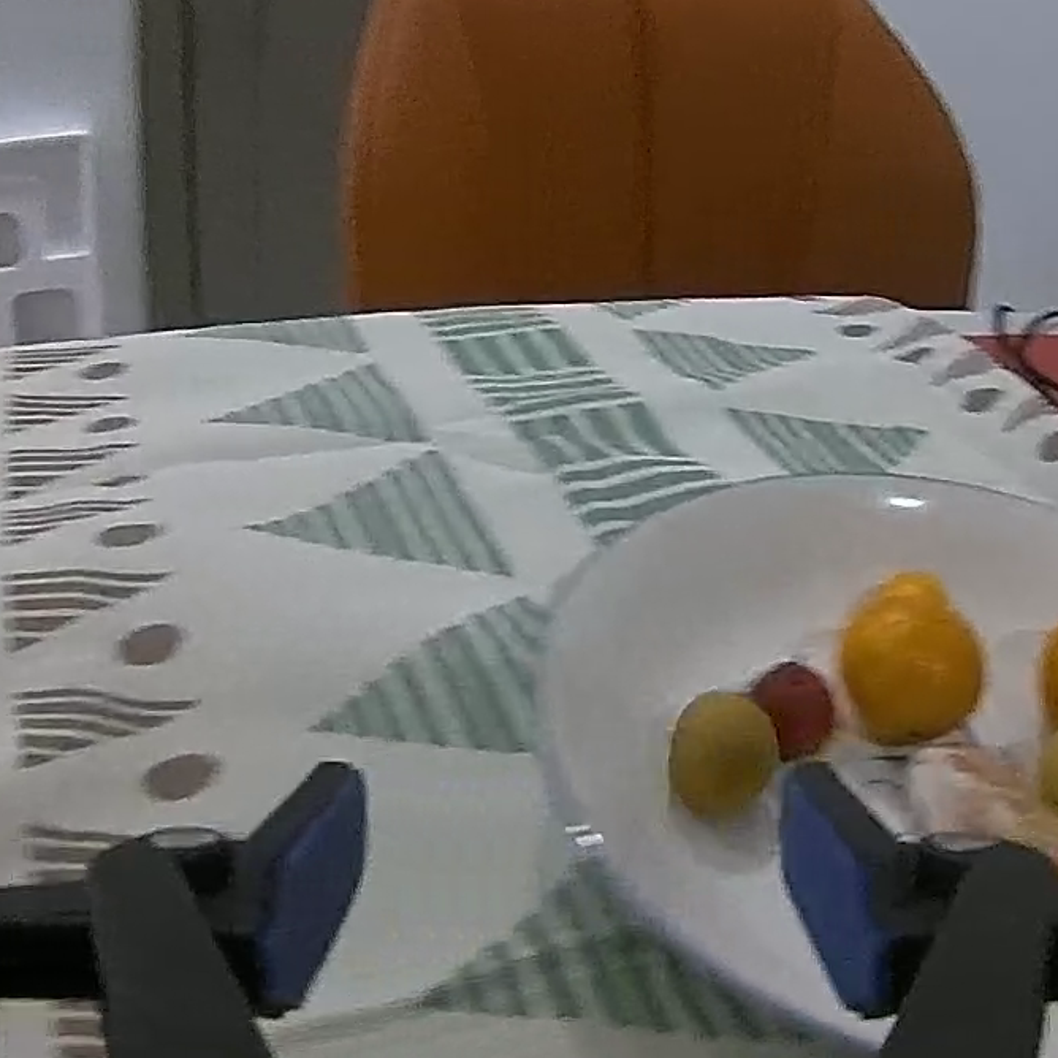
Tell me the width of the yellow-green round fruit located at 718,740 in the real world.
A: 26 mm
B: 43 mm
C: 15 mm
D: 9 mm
A
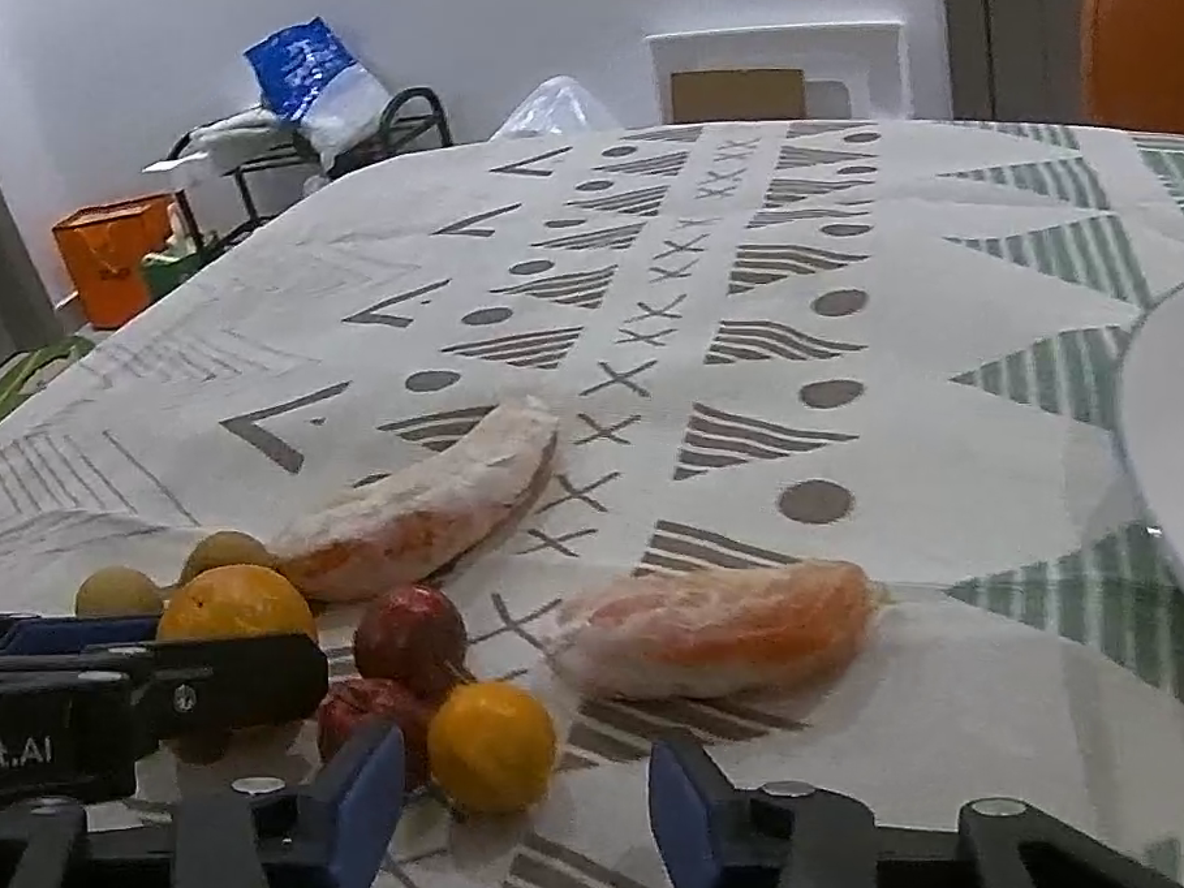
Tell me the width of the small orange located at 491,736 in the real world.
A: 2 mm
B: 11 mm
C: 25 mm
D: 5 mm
C
